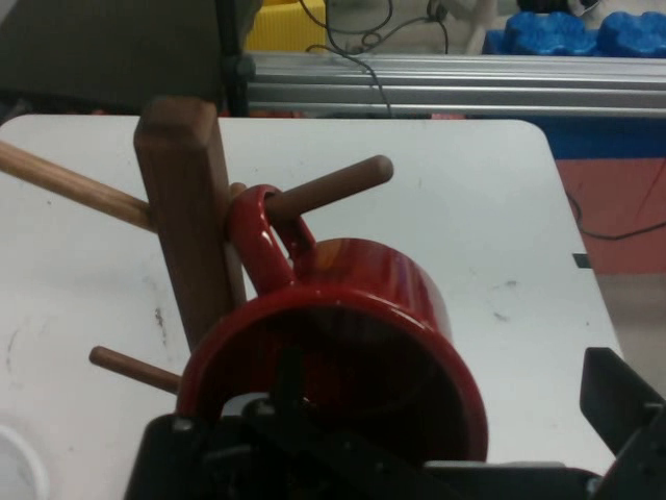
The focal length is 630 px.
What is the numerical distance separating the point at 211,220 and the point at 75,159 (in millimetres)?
538

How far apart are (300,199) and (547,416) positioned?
1.162ft

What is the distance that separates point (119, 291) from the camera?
563 millimetres

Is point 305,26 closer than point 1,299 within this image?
No

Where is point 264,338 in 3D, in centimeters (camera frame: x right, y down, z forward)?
(-3.0, 3.8, 27.1)

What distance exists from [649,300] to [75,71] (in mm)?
1162

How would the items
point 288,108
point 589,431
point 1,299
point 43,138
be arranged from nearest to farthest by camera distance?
point 589,431, point 1,299, point 43,138, point 288,108

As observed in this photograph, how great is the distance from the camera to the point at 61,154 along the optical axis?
690mm

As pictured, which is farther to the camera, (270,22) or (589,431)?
(270,22)

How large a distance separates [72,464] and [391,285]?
0.352m

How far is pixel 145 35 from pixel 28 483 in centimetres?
64.5

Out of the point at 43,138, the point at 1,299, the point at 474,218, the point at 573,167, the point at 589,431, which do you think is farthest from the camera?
the point at 573,167

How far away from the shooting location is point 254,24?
2.978ft

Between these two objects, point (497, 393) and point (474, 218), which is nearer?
point (497, 393)

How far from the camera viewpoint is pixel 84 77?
2.617 feet

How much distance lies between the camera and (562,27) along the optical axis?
97.8 cm

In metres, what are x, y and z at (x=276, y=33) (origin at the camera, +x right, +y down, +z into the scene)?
(-0.083, -0.313, 0.918)

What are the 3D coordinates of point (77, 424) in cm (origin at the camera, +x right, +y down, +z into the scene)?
(-19.2, 13.1, 47.6)

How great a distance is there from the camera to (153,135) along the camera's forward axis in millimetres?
187

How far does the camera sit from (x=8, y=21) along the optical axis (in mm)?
880

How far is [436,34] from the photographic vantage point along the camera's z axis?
5.538 feet

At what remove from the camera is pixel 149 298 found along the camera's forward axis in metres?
0.557

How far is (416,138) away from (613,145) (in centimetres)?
49.8
